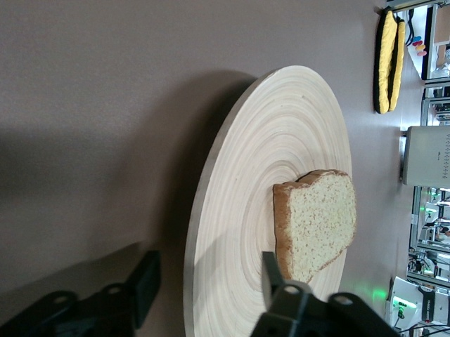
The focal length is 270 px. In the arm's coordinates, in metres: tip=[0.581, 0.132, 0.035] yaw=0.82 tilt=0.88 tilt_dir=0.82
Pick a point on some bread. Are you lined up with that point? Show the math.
Bread: pixel (314, 207)
Spot straight below the gripper: (201, 271)
Offset right in the image ~ 0.173 m
Offset up in the image ~ 0.010 m
Image right, in the arm's axes = (cos(yaw), sin(yaw)) = (cos(0.82), sin(0.82)) = (0.682, 0.731)
Image up, in the arm's axes = (-sin(yaw), cos(yaw)) = (-0.731, 0.682)
Move = offset right * image right + offset up * image up = 0.173 * (0.682, 0.731) + 0.010 * (-0.731, 0.682) = (0.111, 0.133) m
Target = tip + move = (0.581, 0.132) + (0.111, 0.133) = (0.692, 0.265) m
Length of the move = sqrt(0.111**2 + 0.133**2) = 0.173 m
Lined up (within 0.02 m)? 0.173 >= 0.02, so no
